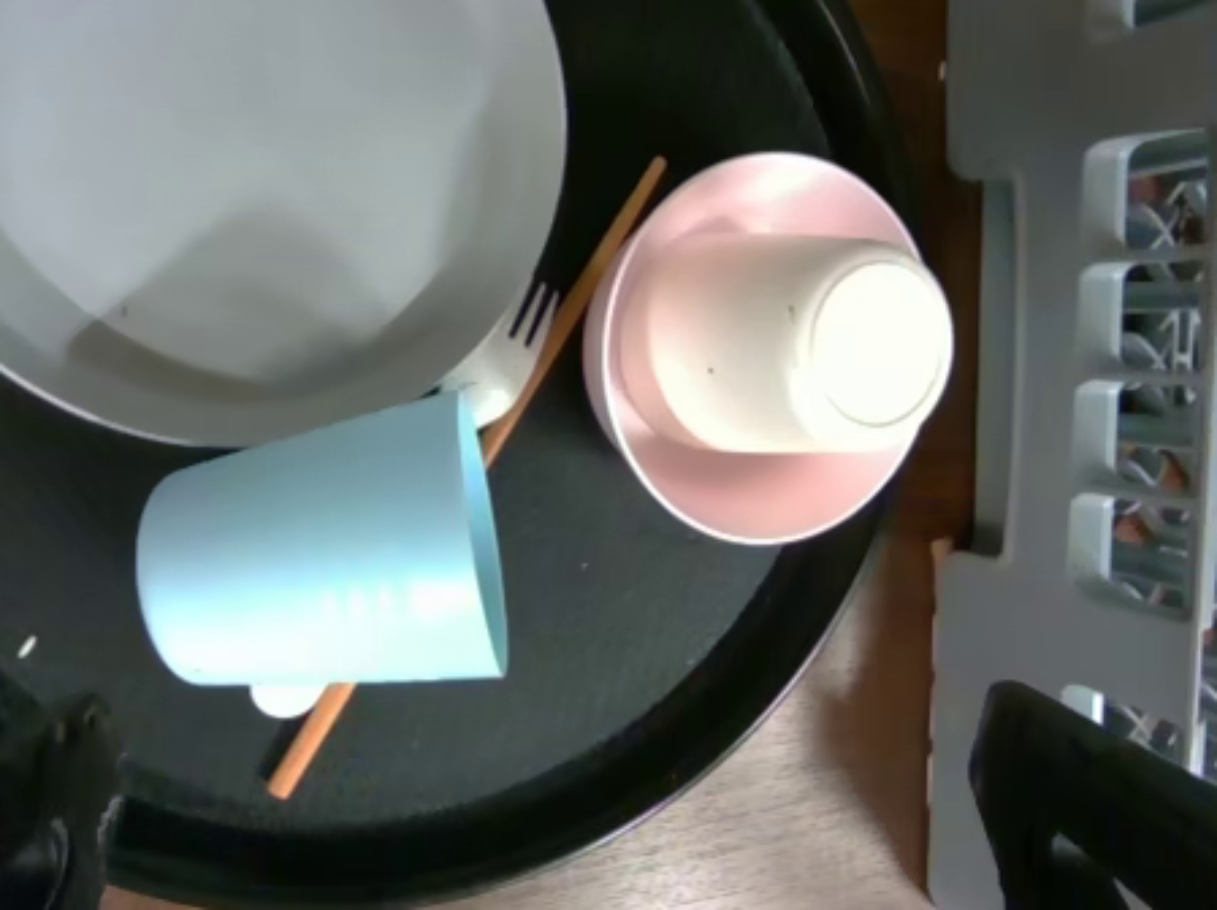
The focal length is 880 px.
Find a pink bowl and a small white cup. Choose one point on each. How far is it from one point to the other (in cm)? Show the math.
Pink bowl: pixel (754, 499), depth: about 28.4 cm
Small white cup: pixel (784, 329), depth: about 23.5 cm
Offset in the image plane: about 5.0 cm
Depth offset = 28.4 - 23.5 = 4.9 cm
Distance = sqrt(offset in the image plane^2 + depth offset^2) = sqrt(5.0^2 + 4.9^2) = 7.0 cm
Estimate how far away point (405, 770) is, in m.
0.292
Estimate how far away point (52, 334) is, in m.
0.243
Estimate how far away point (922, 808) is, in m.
0.380
